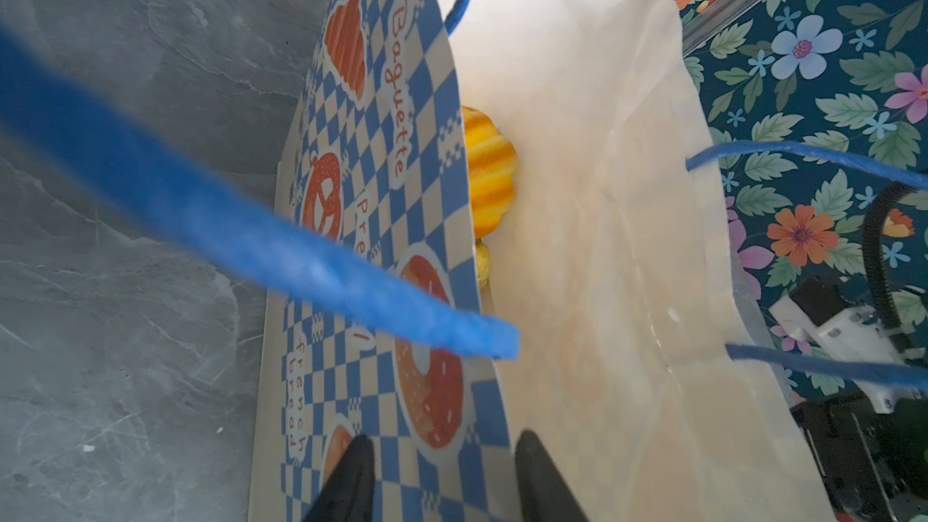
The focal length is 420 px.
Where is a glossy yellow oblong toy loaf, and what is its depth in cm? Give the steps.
Position in the image: (490, 150)
Edge pixels: (488, 118), (498, 224)
Size in pixels = sqrt((498 - 488)^2 + (224 - 118)^2) = 106 px
True size ≈ 7.5 cm
Depth = focal length * true size / size in pixels = 420 * 7.5 / 106 = 29.7 cm
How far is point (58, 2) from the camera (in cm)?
33.1
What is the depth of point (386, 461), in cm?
11.8
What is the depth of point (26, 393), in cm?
24.7
